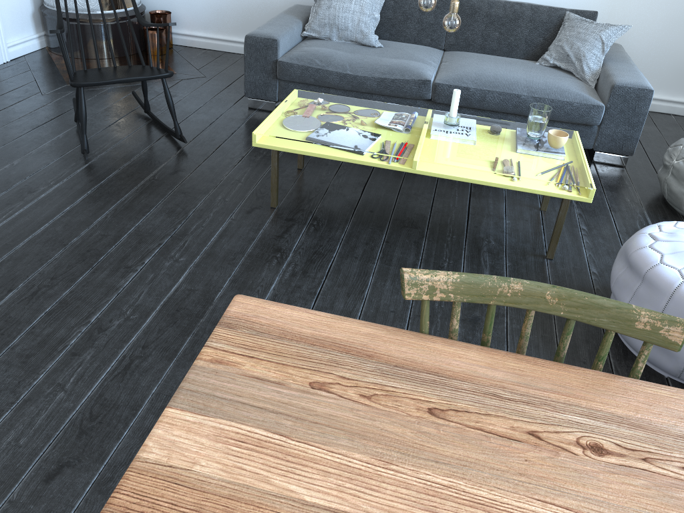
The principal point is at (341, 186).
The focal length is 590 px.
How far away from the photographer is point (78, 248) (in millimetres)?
2360

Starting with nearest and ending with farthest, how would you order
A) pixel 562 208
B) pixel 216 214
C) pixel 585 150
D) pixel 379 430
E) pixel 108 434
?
pixel 379 430
pixel 108 434
pixel 562 208
pixel 216 214
pixel 585 150

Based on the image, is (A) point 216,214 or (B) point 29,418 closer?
(B) point 29,418

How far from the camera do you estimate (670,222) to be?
218 cm

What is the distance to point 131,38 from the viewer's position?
15.0 feet

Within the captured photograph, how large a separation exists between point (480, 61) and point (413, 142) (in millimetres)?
8368

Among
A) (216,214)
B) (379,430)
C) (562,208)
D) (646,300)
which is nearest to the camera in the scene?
(379,430)

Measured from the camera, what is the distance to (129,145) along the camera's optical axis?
126 inches

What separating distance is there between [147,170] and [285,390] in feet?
7.55

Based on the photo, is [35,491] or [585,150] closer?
[35,491]

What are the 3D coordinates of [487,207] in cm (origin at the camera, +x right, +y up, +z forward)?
(71, -10, 289)

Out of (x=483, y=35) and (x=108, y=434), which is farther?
(x=483, y=35)

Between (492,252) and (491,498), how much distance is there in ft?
6.06

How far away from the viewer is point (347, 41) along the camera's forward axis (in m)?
3.91

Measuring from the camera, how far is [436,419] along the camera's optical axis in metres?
0.86

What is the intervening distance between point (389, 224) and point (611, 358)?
1060mm

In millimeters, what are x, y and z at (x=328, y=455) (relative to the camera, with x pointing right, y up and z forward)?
(-19, -366, 800)

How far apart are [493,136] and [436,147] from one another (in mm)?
1264

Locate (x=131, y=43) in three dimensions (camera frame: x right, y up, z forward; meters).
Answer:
(-1.64, 1.12, 4.59)

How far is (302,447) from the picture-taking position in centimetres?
81

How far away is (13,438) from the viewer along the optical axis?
159cm

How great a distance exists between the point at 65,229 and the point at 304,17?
230cm

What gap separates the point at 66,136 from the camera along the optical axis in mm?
3255
